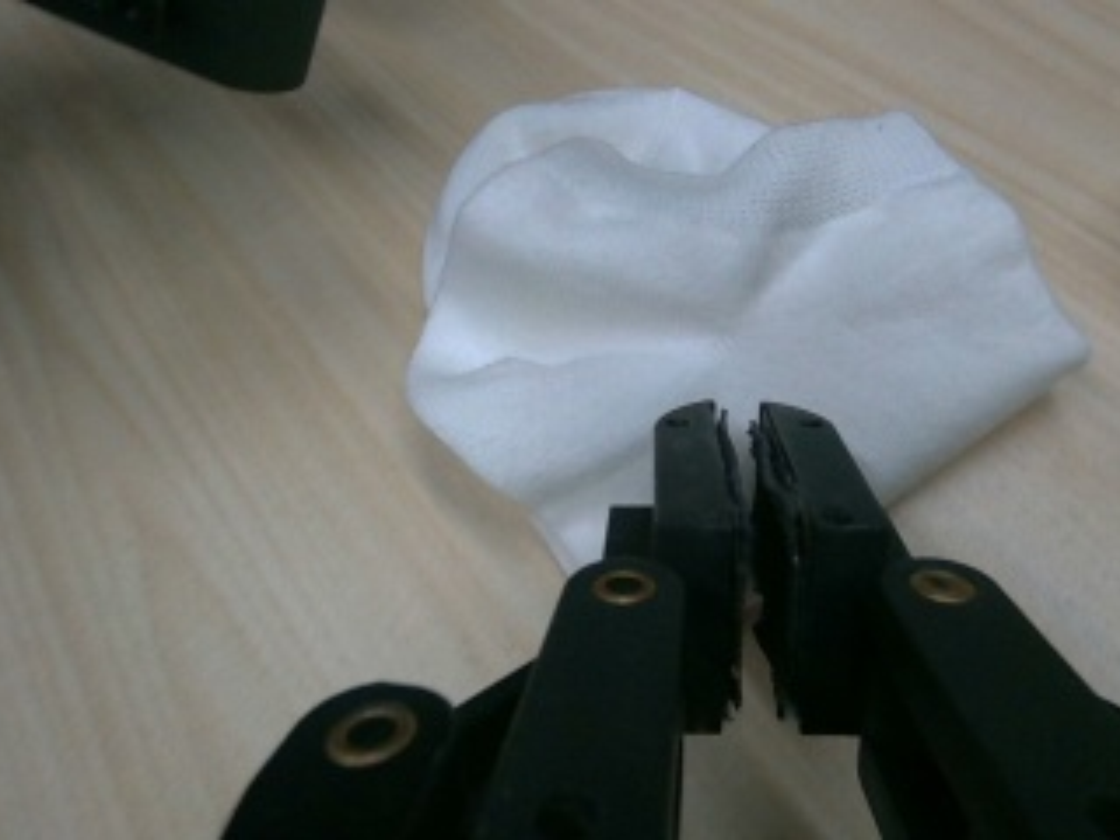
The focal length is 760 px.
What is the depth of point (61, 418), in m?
0.138
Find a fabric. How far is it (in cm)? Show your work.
Position in the image: (684, 253)
Endpoints: (411, 367), (1023, 233)
Apparent size = sqrt((1023 - 411)^2 + (367 - 233)^2) = 626 px
True size ≈ 8.1 cm
Depth = focal length * true size / apparent size = 760 * 8.1 / 626 = 9.8 cm
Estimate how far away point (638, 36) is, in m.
0.165
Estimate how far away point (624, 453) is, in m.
0.095
